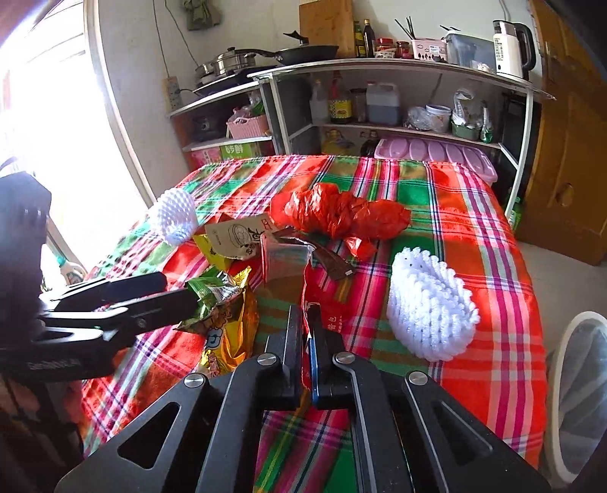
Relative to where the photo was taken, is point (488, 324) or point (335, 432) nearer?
point (335, 432)

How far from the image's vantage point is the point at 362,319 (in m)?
0.165

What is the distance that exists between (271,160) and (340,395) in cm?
42.6

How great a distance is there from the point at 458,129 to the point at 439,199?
0.900 meters

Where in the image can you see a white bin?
[581,394]

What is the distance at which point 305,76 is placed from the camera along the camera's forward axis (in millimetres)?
988

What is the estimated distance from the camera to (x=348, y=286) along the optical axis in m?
0.190

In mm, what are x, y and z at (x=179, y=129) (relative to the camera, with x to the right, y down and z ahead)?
(-751, -771, 1136)

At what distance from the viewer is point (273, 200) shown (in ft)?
0.770

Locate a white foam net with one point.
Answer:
(429, 307)

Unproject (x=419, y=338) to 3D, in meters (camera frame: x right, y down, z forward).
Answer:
(0.067, 0.048, 0.116)

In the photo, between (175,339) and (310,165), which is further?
(310,165)

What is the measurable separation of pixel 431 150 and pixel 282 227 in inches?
36.61

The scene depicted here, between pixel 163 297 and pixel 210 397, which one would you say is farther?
pixel 163 297

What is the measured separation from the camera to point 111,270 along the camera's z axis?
0.883ft

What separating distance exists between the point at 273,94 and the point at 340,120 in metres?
0.392

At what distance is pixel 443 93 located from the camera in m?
0.799

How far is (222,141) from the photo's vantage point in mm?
1098

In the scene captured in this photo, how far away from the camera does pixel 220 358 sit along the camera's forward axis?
0.135m

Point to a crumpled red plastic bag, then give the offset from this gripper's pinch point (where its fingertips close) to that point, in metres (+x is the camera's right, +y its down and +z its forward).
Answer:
(342, 216), offset (0.035, -0.071, 0.077)
